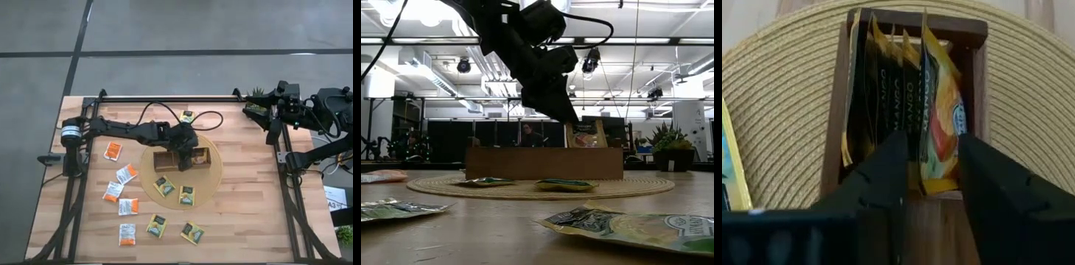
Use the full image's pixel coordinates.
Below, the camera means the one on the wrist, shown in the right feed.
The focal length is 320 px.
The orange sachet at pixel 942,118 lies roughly 2.7 centimetres from the fingertips.
